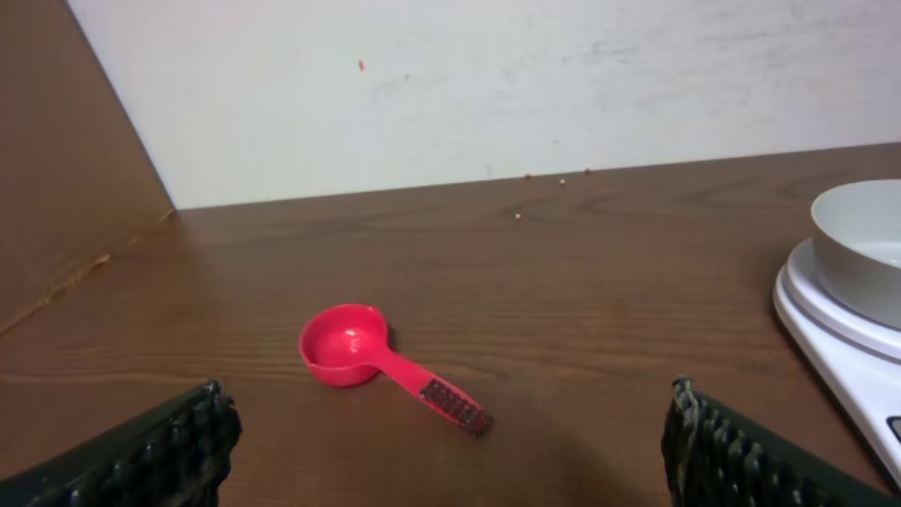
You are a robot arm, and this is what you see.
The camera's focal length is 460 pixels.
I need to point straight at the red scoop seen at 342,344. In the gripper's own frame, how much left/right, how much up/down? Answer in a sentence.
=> It's 8.6cm left and 14.6cm down in the gripper's frame.
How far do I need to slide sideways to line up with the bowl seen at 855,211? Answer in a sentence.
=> I'd say 27.0cm right.
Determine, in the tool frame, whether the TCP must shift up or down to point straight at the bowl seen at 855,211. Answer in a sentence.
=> To aim directly at the bowl seen at 855,211, the end effector must shift, in its own frame, down.
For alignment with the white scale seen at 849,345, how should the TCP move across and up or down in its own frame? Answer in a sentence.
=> It's 23.2cm right and 9.3cm down.
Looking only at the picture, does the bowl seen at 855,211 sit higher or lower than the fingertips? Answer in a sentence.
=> The bowl seen at 855,211 is higher in the picture.
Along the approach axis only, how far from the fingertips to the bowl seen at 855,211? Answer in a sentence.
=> The bowl seen at 855,211 is 21.6cm ahead.
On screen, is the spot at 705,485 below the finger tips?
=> Yes.
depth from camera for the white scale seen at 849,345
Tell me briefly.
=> Estimated at 26.5cm.
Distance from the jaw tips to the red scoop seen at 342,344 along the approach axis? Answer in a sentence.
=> That'd be 21.6cm.
